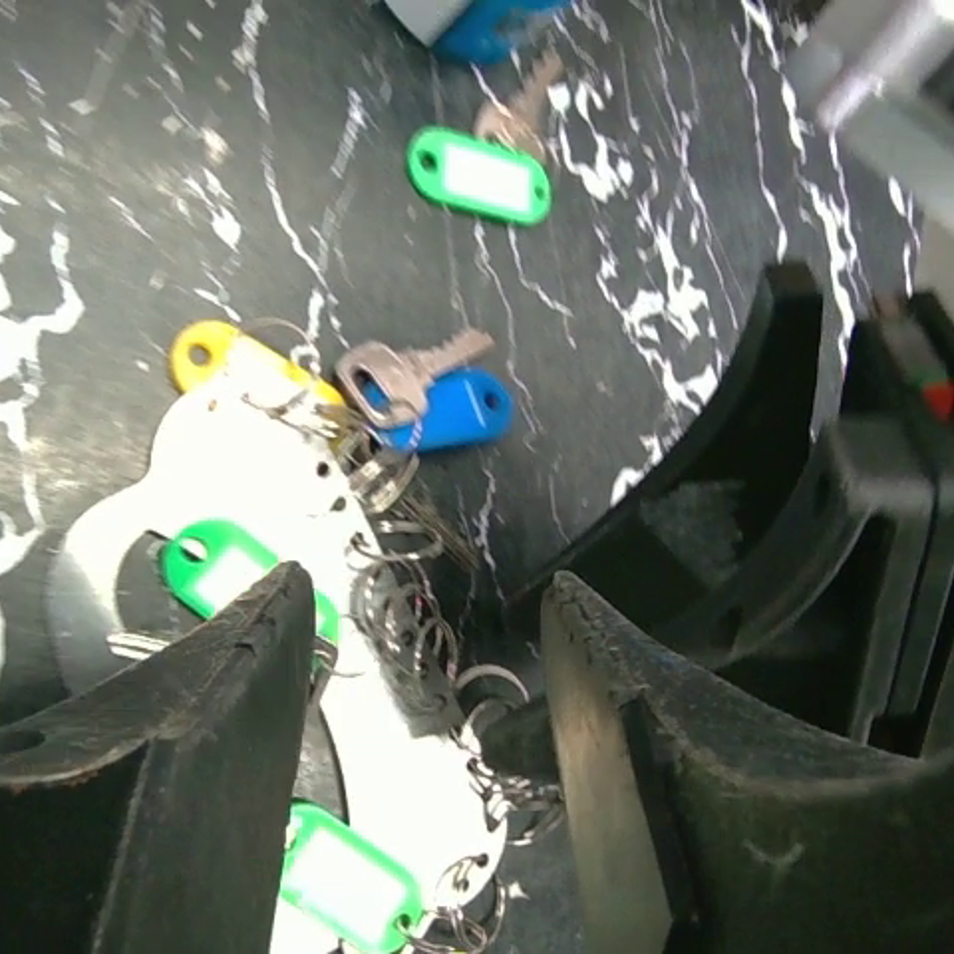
1. Were the green-tagged key at (x=215, y=561) dragged directly toward the gripper, would it drift left or right in this view?
right
2. Suppose the image is rotated so its left edge becomes the top edge. Would the plain silver key at (x=507, y=120) be below or above the green-tagged key at (x=215, y=561)?
below
